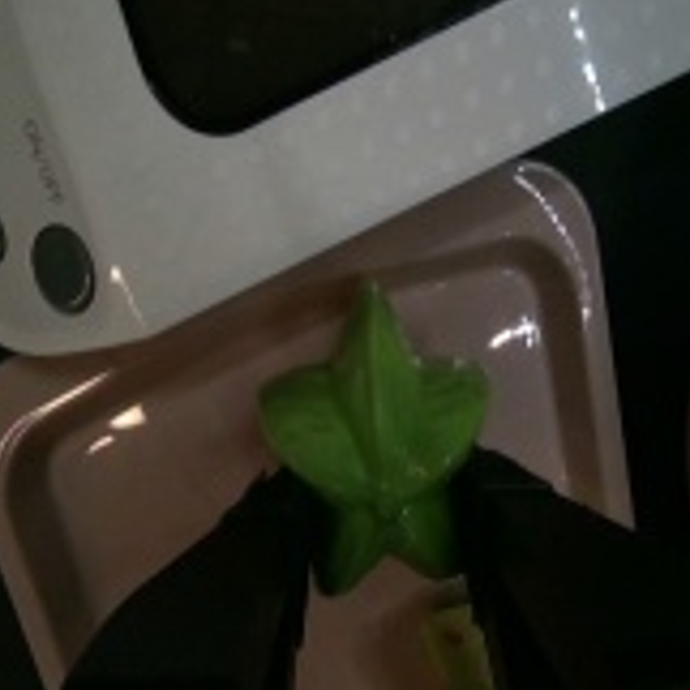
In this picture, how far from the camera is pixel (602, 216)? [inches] 5.7
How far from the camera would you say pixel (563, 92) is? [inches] 4.7
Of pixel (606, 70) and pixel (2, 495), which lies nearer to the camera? pixel (606, 70)
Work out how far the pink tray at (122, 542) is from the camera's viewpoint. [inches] 6.0
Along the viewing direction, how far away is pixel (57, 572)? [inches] 6.0
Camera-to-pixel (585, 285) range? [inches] 5.5
